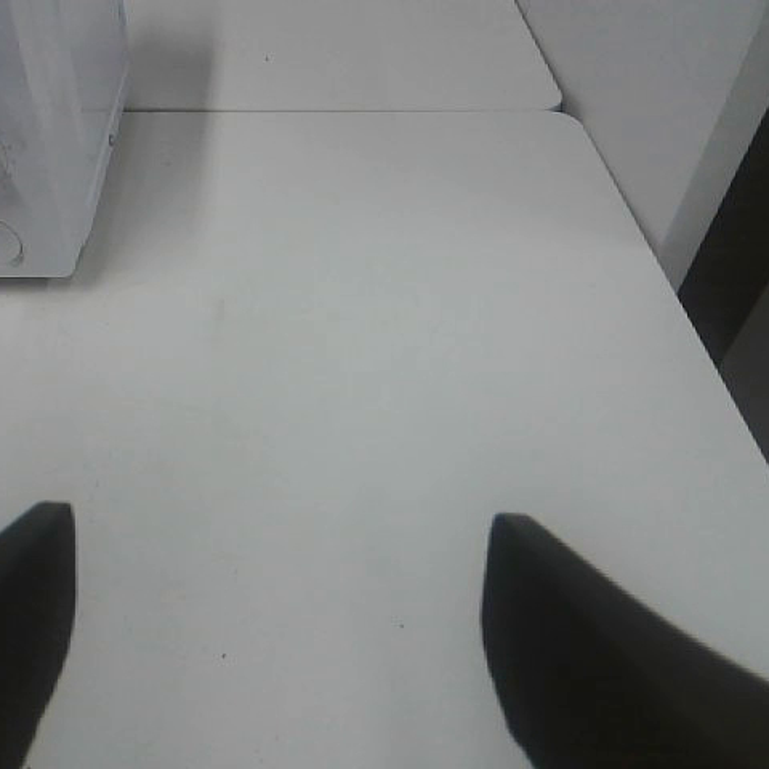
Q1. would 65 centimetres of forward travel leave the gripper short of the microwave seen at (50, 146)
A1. No.

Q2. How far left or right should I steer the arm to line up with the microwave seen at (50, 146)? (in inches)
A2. About 5.1 inches to the left.

